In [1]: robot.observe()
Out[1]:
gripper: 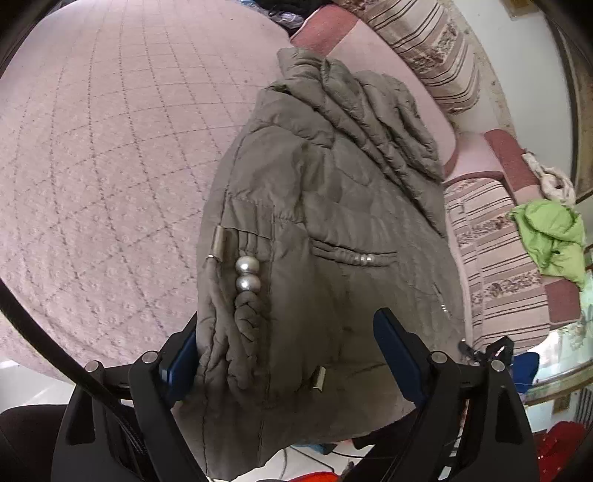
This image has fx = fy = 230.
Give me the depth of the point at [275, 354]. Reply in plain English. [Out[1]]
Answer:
Seen from the camera, the point at [275, 354] lies at a depth of 4.2 in.
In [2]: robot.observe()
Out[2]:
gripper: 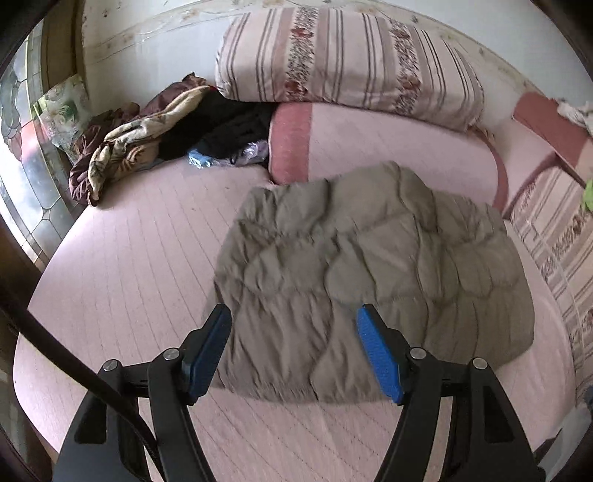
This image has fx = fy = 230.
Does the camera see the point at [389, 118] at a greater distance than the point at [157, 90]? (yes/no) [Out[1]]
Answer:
Yes.
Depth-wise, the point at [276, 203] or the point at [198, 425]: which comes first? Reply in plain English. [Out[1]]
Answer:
Of the point at [276, 203] and the point at [198, 425], the shallower in depth is the point at [198, 425].
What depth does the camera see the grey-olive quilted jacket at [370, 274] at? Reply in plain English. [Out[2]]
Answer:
The distance between the camera and the grey-olive quilted jacket at [370, 274] comes out to 8.5 in.
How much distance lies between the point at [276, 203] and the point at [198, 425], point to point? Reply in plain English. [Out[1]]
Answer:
In the real scene, the point at [276, 203] and the point at [198, 425] are separated by 5.1 in, point to point.
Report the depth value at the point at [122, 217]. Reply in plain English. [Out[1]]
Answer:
The distance from the camera to the point at [122, 217] is 4.1 in.
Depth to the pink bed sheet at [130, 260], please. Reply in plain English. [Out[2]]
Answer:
The z-distance from the camera to the pink bed sheet at [130, 260] is 13.9 in.
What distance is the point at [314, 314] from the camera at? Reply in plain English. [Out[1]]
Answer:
The point at [314, 314] is at a depth of 5.2 in.
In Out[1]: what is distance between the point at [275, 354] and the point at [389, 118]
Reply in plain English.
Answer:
The distance of the point at [275, 354] from the point at [389, 118] is about 13.7 in.
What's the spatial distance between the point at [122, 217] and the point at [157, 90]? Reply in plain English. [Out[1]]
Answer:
The point at [122, 217] and the point at [157, 90] sit about 5.1 in from each other.
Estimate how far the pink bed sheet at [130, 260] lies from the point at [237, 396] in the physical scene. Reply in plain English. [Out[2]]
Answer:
In the real scene, the point at [237, 396] and the pink bed sheet at [130, 260] are separated by 12.4 in, point to point.
